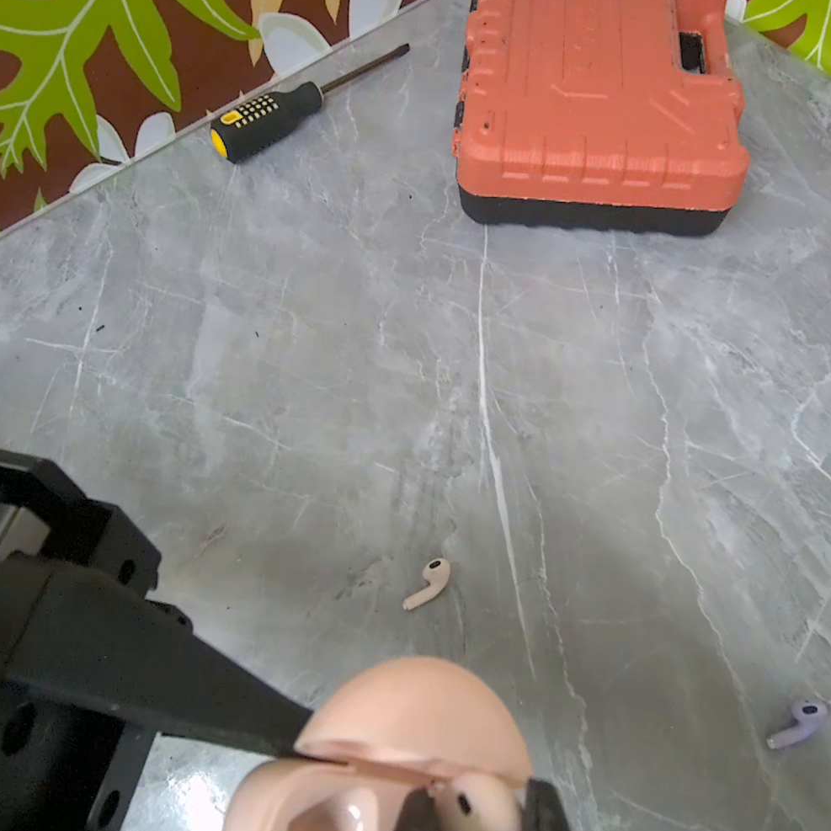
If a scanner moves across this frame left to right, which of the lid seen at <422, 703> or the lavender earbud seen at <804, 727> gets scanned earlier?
the lid
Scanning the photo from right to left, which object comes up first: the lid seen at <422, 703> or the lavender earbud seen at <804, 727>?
the lavender earbud
